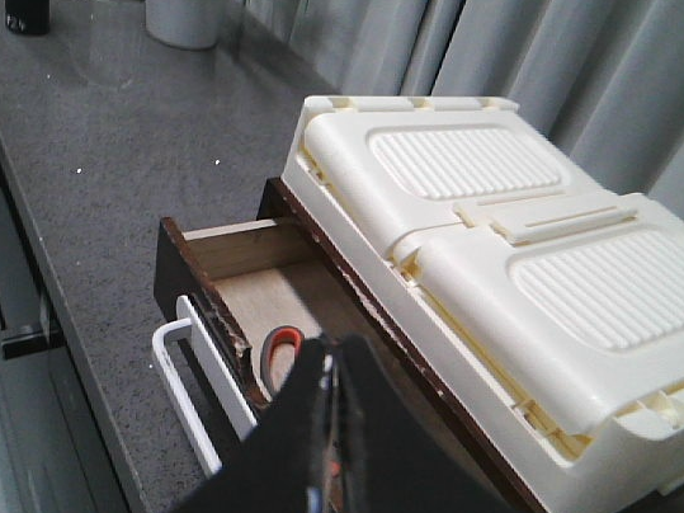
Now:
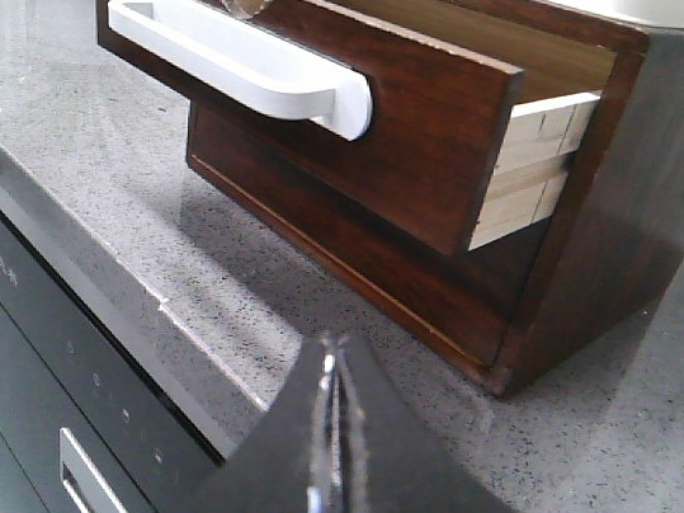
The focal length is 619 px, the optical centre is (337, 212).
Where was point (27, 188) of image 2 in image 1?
[88, 367]
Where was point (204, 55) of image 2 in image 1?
[208, 458]
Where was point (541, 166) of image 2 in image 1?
out of view
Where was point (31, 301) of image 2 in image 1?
[85, 430]
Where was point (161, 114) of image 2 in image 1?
hidden
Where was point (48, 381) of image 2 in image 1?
[92, 494]
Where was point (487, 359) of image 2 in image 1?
out of view
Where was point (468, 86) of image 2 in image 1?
out of view
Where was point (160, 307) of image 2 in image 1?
out of view
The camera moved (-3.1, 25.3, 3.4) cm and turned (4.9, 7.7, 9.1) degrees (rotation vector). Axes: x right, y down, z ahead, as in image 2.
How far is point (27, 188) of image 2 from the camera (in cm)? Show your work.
Same point in image 1: (88, 367)
Lens distortion: small
With the camera's turn undone = (88, 367) rotated by (-4.9, -7.7, -9.1) degrees = (12, 485)
Parallax in y = 485 − 188 = 297 px
Pixels from centre = 485 − 212 = 273 px
Depth = (focal length × move down − pixels from centre × move ahead) ÷ parallax = (619 × 25.3 − 273 × 3.4) ÷ 297 = (15660.7 − 928.2) ÷ 297 = 14732.5 ÷ 297 = 49.6 cm
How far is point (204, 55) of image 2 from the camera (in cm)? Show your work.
Same point in image 1: (208, 458)
Lens distortion: small
With the camera's turn undone = (208, 458) rotated by (-4.9, -7.7, -9.1) degrees = (160, 557)
Parallax in y = 557 − 55 = 502 px
Pixels from centre = 557 − 212 = 345 px
Depth = (focal length × move down − pixels from centre × move ahead) ÷ parallax = (619 × 25.3 − 345 × 3.4) ÷ 502 = (15660.7 − 1173) ÷ 502 = 14487.7 ÷ 502 = 28.9 cm
